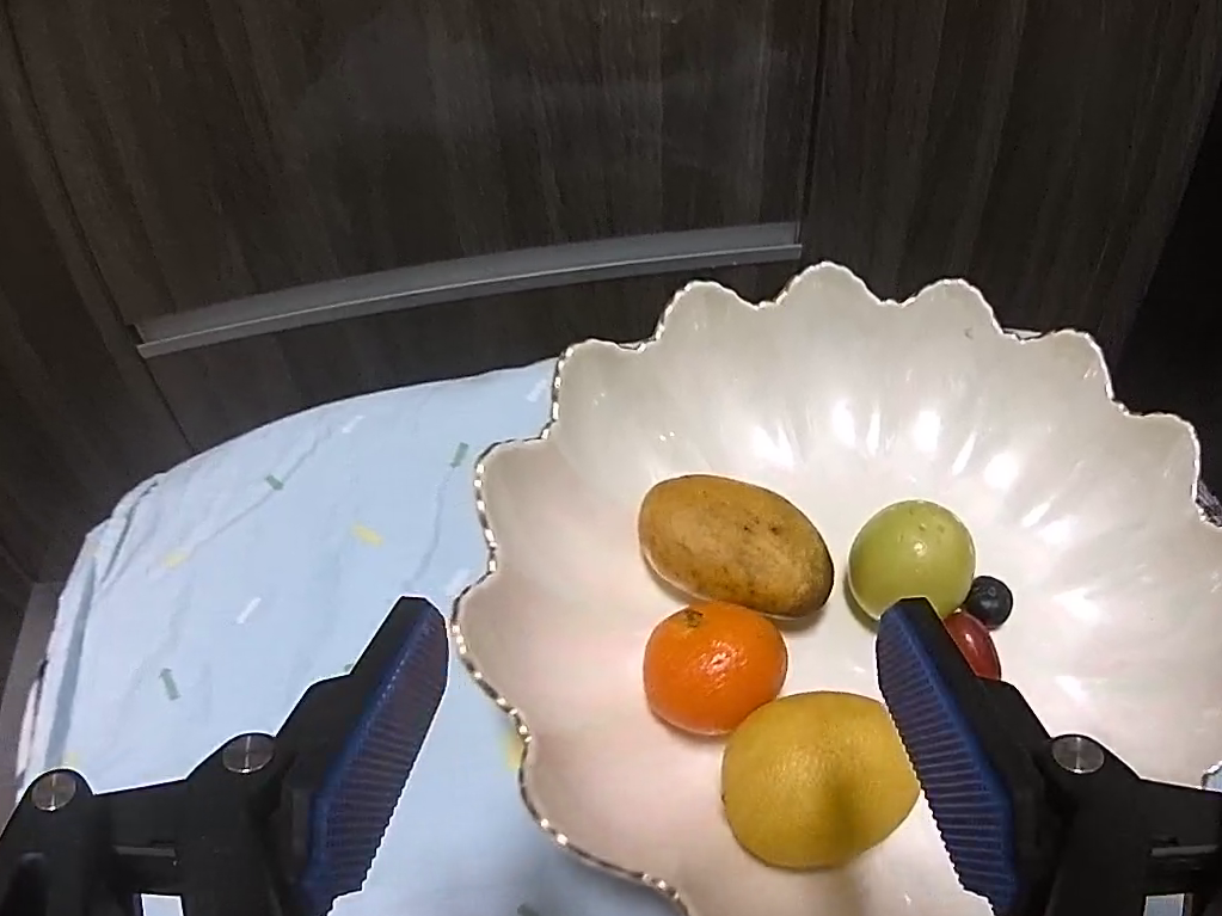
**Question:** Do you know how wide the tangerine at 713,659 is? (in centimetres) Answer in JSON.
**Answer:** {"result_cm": 4.5}

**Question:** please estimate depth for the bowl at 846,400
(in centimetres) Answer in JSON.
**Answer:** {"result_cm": 32.3}

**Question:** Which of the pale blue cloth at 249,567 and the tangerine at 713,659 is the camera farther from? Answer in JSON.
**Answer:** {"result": "pale blue cloth"}

